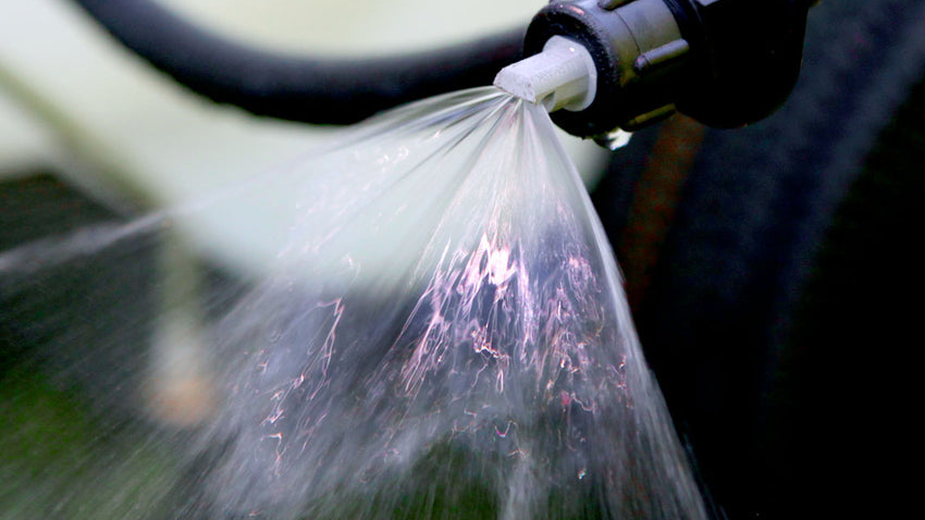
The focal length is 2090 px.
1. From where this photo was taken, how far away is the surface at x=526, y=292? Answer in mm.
444 millimeters.
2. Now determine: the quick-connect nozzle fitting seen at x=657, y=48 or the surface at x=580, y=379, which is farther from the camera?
The surface at x=580, y=379.
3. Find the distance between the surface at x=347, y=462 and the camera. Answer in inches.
18.3 inches.
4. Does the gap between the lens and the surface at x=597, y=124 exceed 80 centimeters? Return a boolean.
False
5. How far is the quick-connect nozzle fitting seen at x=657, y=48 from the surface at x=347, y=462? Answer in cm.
15.8 centimeters.
